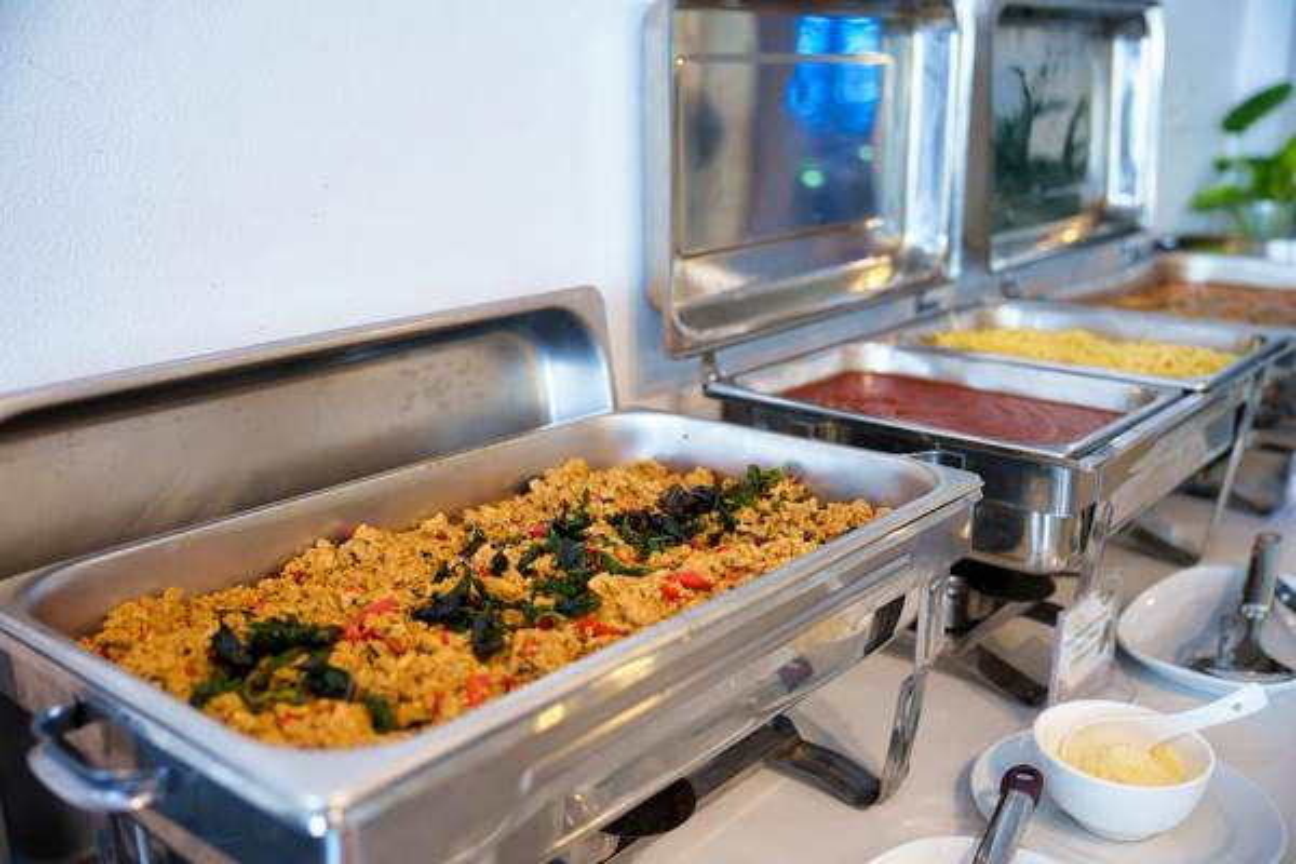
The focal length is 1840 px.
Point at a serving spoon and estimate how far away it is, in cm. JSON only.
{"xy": [1169, 722], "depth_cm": 106.4}
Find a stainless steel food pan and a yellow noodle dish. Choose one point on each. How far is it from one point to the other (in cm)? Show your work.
Stainless steel food pan: at (1014, 474), depth ≈ 114.6 cm
Yellow noodle dish: at (1089, 351), depth ≈ 151.6 cm
Difference in the image plane ≈ 16.4 cm
Depth difference = 151.6 − 114.6 = 37.0 cm
Distance = √(difference in the image plane² + depth difference²) = √(16.4² + 37.0²) = 40.5 cm
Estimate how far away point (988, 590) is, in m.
1.232
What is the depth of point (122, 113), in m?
0.980
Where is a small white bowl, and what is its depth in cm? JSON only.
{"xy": [1115, 795], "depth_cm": 101.5}
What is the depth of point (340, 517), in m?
1.035
